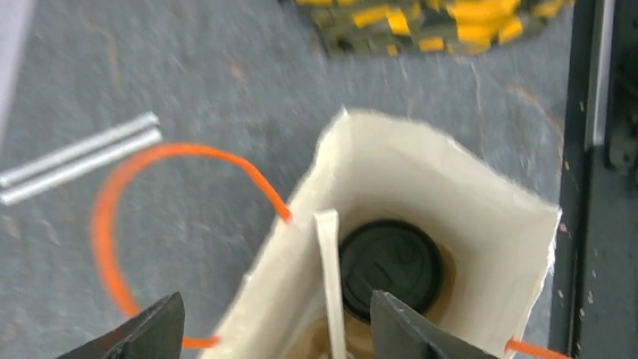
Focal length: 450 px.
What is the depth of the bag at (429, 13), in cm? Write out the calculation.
Actual span ≈ 26.2 cm
Edge pixels: (307, 13), (556, 13)
Apparent span = 556 - 307 = 249 px
Depth = focal length * actual span / apparent span = 450 * 26.2 / 249 = 47.3 cm
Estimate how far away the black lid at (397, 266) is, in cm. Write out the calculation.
Actual span ≈ 7.8 cm
Edge pixels: (342, 277), (440, 258)
Apparent span = sqrt((440 - 342)^2 + (277 - 258)^2) = 100 px
Depth = focal length * actual span / apparent span = 450 * 7.8 / 100 = 35.1 cm
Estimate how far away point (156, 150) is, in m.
0.556
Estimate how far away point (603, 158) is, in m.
0.441
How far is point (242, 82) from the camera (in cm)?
54.5
